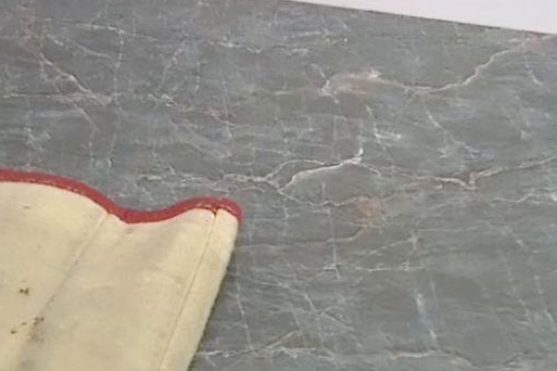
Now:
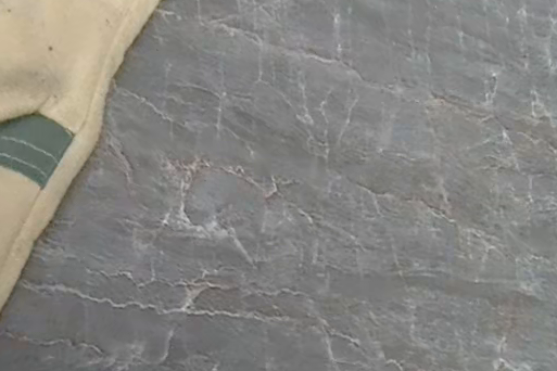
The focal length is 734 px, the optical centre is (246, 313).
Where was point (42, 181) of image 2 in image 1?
out of view
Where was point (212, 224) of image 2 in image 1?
out of view
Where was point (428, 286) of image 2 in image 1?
out of view
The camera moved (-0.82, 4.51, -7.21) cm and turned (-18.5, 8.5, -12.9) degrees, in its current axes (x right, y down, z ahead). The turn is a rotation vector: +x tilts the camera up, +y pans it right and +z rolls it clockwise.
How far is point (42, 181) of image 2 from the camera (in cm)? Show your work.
Match in image 1: out of view, so can't triangulate
Depth by eye ≈ 24.6 cm
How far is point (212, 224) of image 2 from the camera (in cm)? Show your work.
Match in image 1: out of view, so can't triangulate
Depth by eye ≈ 27.3 cm
